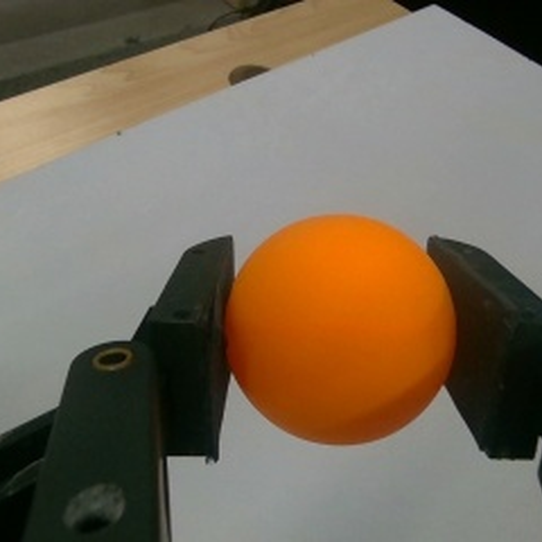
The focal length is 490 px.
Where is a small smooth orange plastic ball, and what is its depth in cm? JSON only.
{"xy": [342, 317], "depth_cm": 7.9}
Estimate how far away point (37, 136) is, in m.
0.364
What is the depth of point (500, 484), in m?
0.239
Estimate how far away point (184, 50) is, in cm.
45.4
